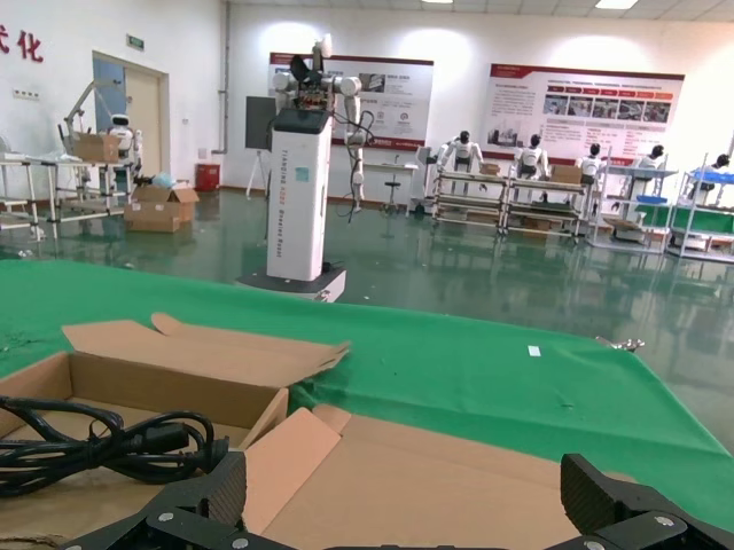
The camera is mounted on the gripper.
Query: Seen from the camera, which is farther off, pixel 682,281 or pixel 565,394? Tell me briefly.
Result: That would be pixel 682,281.
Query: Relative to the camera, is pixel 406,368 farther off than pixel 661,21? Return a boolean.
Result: false
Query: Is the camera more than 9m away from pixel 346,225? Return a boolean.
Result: false
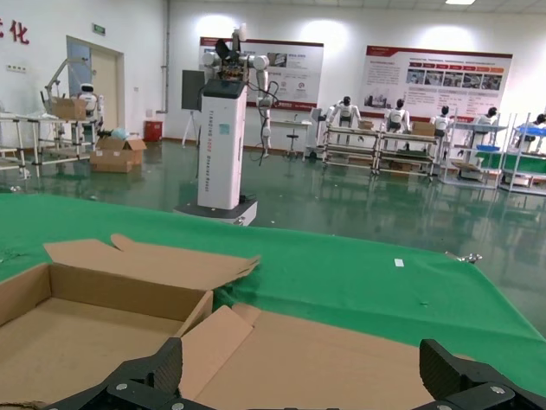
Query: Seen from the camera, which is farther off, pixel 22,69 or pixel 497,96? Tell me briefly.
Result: That would be pixel 497,96.
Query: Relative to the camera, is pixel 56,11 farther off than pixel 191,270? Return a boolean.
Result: true
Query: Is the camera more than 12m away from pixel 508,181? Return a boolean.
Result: false
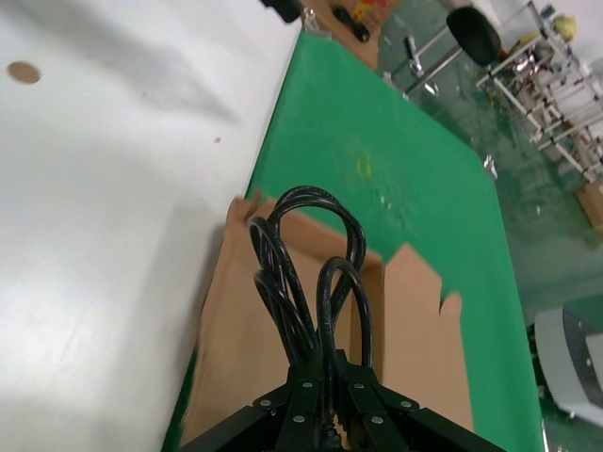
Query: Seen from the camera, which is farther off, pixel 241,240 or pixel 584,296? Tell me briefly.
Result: That would be pixel 584,296.
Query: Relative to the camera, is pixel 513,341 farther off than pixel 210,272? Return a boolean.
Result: true
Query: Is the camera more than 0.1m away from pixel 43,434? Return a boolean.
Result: true
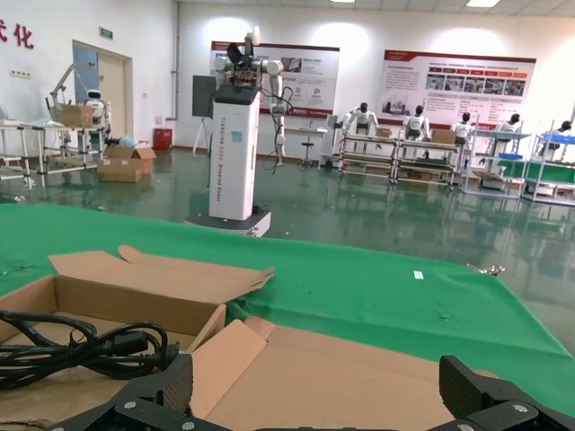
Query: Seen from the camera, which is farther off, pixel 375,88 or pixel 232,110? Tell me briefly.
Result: That would be pixel 375,88.
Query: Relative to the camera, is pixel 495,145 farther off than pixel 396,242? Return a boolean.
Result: true
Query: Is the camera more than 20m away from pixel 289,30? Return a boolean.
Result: false
